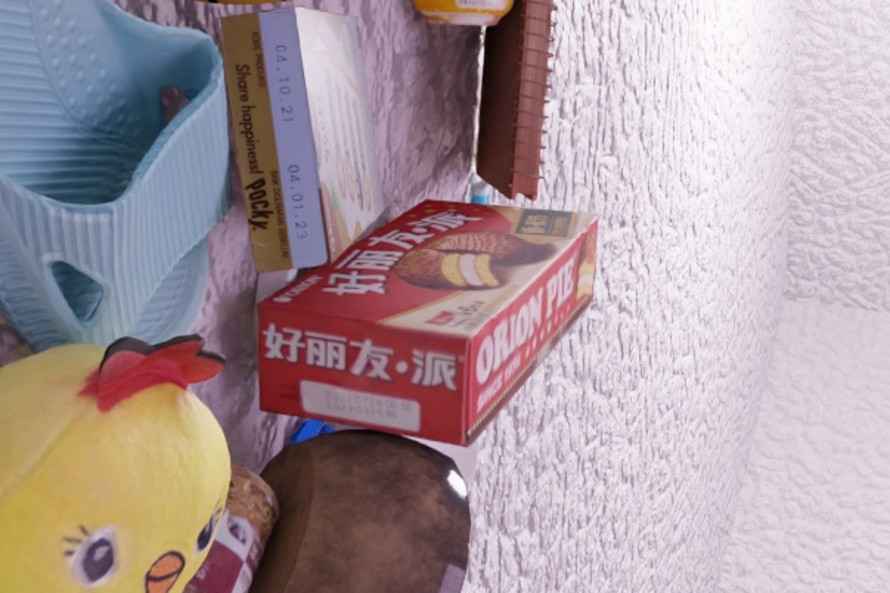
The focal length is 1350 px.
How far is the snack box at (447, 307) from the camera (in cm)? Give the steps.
Endpoints: (258, 303), (590, 303)
True size ≈ 18.0 cm
Size in the image = 590 − 258 = 332 px
Depth = focal length × true size / size in the image = 1350 × 18.0 / 332 = 73.2 cm
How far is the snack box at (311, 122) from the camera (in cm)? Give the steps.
Endpoints: (277, 7), (320, 265)
True size ≈ 11.9 cm
Size in the image = √((320 − 277)² + (265 − 7)²) = 262 px
Depth = focal length × true size / size in the image = 1350 × 11.9 / 262 = 61.3 cm
